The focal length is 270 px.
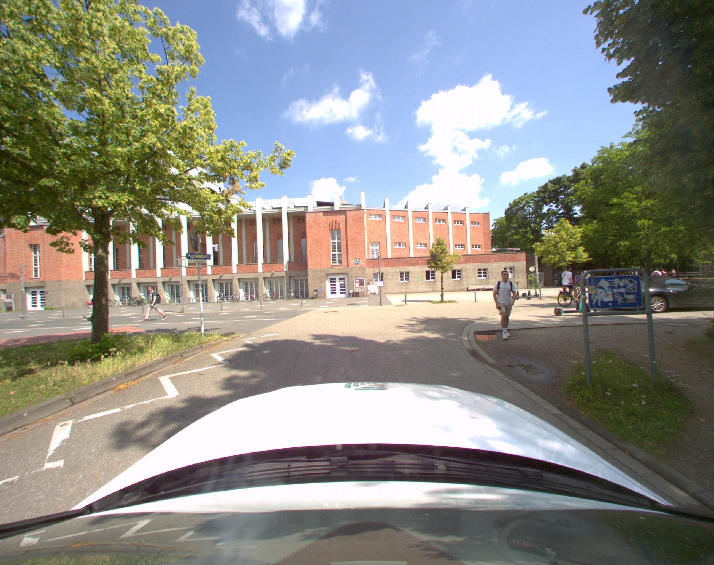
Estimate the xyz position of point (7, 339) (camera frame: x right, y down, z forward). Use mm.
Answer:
(-11864, 1929, 8944)

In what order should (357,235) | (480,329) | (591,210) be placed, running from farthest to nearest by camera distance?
(591,210) > (357,235) > (480,329)

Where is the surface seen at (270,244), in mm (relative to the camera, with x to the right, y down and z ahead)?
(-11110, -4431, 32552)

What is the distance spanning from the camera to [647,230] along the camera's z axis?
532cm

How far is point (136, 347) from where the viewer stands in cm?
566

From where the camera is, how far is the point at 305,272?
29871 millimetres

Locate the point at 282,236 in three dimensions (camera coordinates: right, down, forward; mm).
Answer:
(-9716, -5349, 32509)

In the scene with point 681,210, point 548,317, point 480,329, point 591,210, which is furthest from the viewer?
point 591,210

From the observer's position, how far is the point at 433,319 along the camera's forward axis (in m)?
10.2

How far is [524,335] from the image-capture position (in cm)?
694

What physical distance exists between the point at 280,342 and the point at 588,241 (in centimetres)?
3569

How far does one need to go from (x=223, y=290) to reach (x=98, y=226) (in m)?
27.8

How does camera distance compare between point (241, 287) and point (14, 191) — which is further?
point (241, 287)

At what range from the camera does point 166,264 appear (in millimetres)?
32867

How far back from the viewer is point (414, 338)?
277 inches

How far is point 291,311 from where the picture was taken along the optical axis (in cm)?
1700

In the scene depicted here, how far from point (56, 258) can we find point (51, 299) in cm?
430

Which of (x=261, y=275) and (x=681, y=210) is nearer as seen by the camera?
(x=681, y=210)

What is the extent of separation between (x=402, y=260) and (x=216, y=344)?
25458mm

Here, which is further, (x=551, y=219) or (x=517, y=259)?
(x=551, y=219)

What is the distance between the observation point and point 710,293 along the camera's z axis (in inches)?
190

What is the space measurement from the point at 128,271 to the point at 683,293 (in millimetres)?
41527

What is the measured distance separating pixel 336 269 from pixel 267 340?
20.9 m
